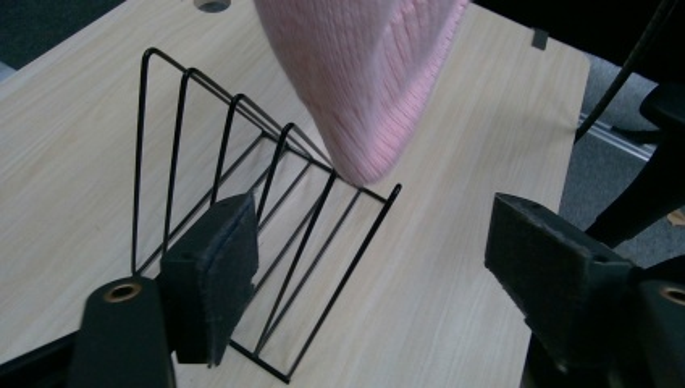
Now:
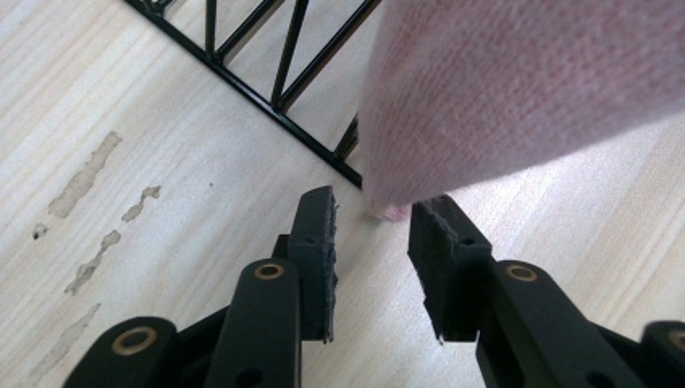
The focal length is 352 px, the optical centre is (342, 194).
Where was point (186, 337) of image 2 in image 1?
on the gripper
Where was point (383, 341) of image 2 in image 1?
out of view
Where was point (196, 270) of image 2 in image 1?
out of view
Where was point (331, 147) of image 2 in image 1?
[253, 350]
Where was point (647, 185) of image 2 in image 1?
[412, 344]
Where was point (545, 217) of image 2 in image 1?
[363, 370]
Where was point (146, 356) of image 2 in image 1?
on the gripper
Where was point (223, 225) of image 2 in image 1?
out of view
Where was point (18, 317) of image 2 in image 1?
out of view
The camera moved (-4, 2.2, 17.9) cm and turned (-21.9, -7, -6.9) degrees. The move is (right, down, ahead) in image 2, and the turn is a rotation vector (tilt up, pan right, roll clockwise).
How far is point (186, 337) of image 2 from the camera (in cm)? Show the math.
In image 1: it moves with the camera, so can't triangulate
Depth by eye ≈ 6.4 cm
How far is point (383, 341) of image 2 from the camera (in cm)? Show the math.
In image 1: out of view, so can't triangulate
Depth by eye ≈ 13.8 cm
